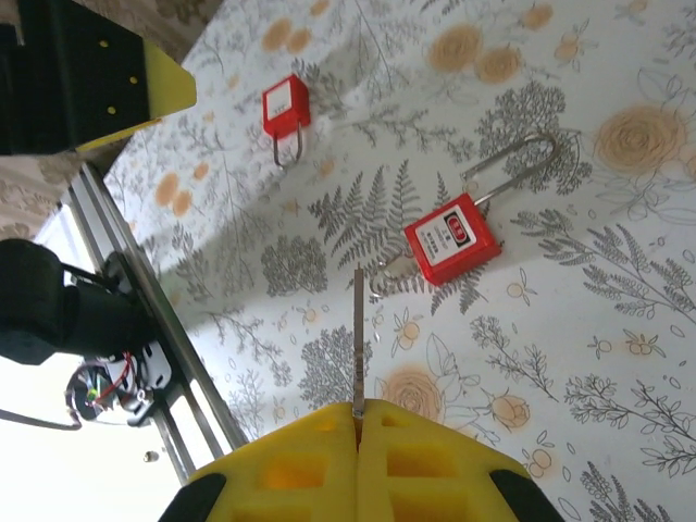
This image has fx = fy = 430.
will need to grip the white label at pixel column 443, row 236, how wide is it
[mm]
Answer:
29
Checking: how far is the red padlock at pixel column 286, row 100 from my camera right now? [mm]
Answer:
368
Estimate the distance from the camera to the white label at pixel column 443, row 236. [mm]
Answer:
251
